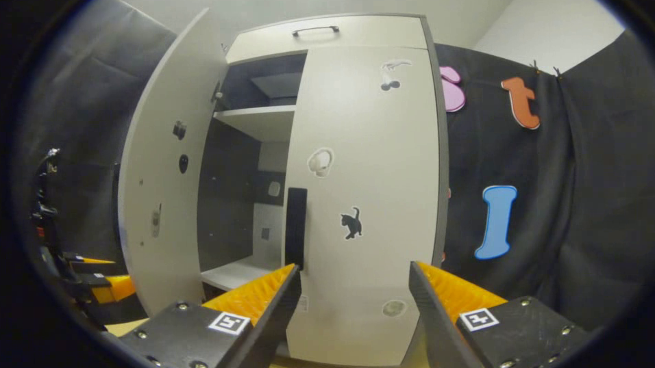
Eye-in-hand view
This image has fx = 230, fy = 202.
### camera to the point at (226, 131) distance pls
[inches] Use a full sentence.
The point at (226, 131) lies at roughly 19.5 inches from the camera.

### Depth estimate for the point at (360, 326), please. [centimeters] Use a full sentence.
The point at (360, 326) is at a depth of 31.4 centimeters.

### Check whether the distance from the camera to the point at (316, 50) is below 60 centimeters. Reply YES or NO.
YES

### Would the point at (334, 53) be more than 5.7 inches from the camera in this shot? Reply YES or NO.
YES

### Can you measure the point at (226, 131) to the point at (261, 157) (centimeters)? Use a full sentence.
The point at (226, 131) and the point at (261, 157) sit about 20.0 centimeters from each other.

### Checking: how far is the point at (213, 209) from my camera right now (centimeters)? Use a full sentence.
From the lens, the point at (213, 209) is about 48.2 centimeters away.

